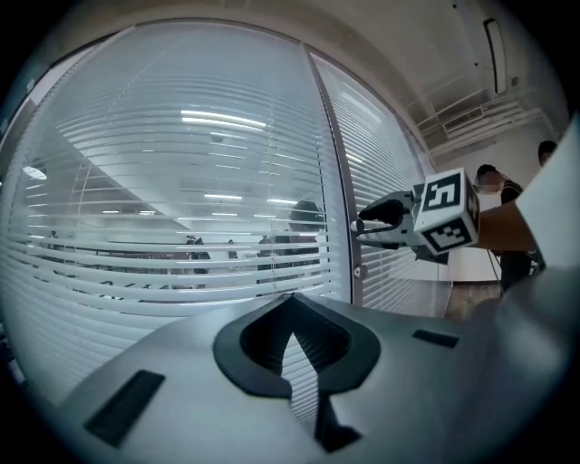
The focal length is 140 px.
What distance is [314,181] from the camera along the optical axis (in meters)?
0.276

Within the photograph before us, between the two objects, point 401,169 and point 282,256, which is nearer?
point 282,256

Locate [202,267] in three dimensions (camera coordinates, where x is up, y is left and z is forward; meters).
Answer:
(-0.052, 0.123, 0.167)

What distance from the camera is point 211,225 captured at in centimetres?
18.2

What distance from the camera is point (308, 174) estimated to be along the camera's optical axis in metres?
0.271

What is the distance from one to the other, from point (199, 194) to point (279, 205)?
0.129m

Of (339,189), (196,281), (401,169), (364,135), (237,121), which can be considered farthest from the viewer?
(401,169)

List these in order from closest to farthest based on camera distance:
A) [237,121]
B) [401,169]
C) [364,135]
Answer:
[237,121] → [364,135] → [401,169]

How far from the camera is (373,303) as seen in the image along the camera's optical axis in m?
0.326

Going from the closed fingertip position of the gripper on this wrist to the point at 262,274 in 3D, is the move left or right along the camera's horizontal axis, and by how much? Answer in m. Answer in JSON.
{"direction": "left", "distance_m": 0.052}

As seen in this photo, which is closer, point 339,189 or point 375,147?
point 339,189

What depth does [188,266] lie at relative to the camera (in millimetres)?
158

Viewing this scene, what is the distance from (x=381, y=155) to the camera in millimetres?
451

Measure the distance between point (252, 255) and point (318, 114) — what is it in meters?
0.401

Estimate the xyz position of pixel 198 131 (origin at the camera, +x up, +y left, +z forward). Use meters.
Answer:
(0.171, 0.161, 0.179)

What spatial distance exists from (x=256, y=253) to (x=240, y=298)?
0.073 m

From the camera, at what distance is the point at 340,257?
10.84 inches

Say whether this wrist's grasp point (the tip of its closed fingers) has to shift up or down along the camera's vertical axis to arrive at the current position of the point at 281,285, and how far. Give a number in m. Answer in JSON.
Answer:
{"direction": "down", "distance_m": 0.036}

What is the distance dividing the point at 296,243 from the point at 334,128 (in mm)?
324

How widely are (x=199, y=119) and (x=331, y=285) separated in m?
0.408

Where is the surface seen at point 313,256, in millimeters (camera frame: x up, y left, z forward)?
(-47, -41, 251)

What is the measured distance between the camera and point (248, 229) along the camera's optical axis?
206mm

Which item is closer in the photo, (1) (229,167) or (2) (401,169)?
(1) (229,167)

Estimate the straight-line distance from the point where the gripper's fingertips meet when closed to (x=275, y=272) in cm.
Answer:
11.1

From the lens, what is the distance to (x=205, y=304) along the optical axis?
159 millimetres

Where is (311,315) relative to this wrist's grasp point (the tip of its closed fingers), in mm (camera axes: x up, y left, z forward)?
(-1, -5, -31)

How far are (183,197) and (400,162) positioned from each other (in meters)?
0.888
